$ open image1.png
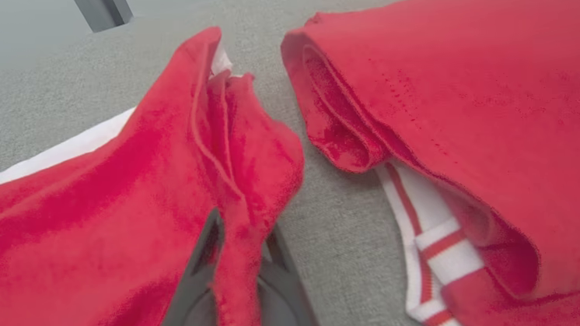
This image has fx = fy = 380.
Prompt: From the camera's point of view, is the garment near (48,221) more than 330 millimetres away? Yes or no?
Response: No.

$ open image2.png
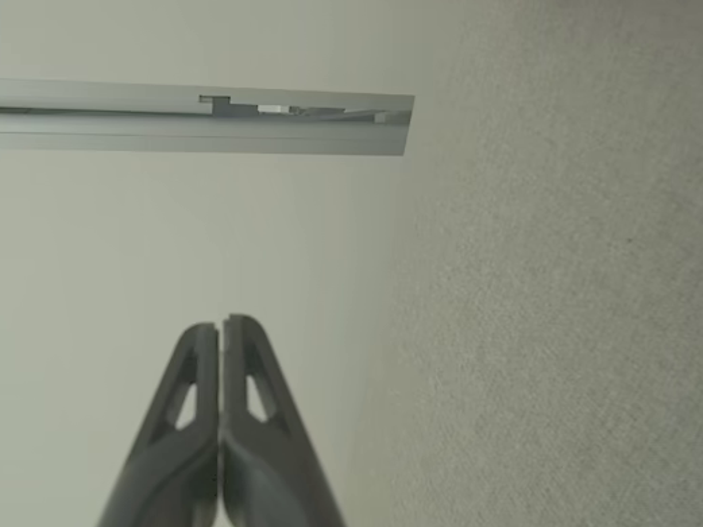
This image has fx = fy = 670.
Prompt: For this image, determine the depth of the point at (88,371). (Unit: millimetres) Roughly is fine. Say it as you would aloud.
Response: Eight hundred seventy-one millimetres.

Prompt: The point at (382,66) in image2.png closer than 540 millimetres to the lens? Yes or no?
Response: No.

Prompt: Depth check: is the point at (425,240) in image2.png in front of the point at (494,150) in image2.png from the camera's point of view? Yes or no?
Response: No.

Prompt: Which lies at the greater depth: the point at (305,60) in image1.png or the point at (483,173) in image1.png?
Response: The point at (305,60) in image1.png.

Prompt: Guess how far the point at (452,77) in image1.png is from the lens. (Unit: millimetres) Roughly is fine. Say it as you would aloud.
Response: One hundred forty-five millimetres.

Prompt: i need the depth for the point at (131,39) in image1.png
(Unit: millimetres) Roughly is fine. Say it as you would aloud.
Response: Two hundred eighty-six millimetres.

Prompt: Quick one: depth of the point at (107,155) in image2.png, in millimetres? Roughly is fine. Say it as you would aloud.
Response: Seven hundred forty-one millimetres.

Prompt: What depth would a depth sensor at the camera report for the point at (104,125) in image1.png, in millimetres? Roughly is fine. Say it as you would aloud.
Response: One hundred ninety-eight millimetres.

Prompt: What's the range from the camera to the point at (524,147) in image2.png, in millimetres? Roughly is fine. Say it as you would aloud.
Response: Three hundred twenty-one millimetres.

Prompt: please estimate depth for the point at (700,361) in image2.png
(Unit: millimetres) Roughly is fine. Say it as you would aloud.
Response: Two hundred nine millimetres.

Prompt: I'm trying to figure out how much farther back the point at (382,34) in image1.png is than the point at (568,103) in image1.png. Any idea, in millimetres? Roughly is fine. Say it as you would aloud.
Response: Twenty-eight millimetres.

